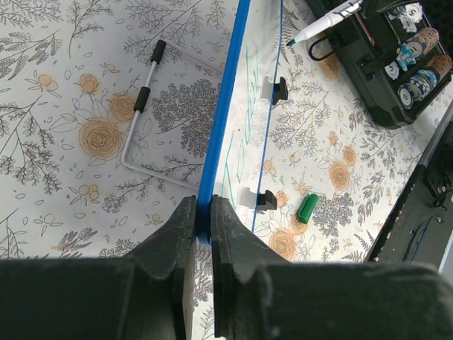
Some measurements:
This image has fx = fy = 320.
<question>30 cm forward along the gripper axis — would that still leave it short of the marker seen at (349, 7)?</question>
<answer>no</answer>
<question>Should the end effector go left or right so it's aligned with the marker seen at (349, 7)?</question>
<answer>right</answer>
